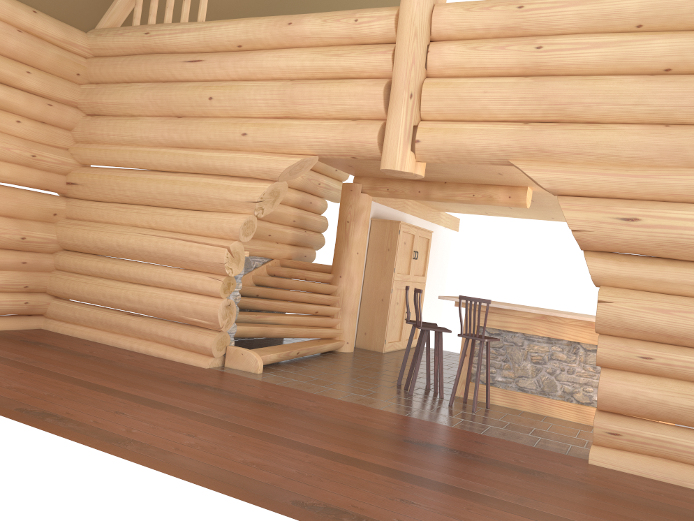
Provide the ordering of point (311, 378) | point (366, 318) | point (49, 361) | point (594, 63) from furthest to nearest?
point (366, 318)
point (311, 378)
point (49, 361)
point (594, 63)

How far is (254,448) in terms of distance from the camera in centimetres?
486

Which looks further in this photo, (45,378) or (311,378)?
(311,378)

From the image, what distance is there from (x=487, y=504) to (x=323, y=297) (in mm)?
6514

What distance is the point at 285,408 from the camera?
6209 mm

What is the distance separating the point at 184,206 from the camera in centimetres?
828

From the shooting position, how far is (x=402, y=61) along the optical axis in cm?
672

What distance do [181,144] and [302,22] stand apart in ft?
7.44

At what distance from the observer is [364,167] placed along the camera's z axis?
969 cm

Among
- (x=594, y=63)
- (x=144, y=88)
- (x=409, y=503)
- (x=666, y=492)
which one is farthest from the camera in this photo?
(x=144, y=88)

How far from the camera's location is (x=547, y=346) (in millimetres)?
7619

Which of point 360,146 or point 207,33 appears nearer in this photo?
point 360,146

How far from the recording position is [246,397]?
6.50m

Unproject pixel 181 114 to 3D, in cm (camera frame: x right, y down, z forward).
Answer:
(-224, -197, 837)

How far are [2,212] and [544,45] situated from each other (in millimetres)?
7151

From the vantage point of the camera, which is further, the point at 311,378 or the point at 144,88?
the point at 144,88

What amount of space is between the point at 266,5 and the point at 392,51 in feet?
16.2

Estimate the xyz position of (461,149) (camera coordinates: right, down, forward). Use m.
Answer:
(1.21, -1.16, 6.49)

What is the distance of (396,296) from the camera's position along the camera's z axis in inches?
453

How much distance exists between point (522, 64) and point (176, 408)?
4797 millimetres

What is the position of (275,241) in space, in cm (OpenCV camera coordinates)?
(-127, -33, 1098)

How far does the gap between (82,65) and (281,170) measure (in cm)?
388

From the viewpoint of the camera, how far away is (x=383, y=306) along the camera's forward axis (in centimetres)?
1125
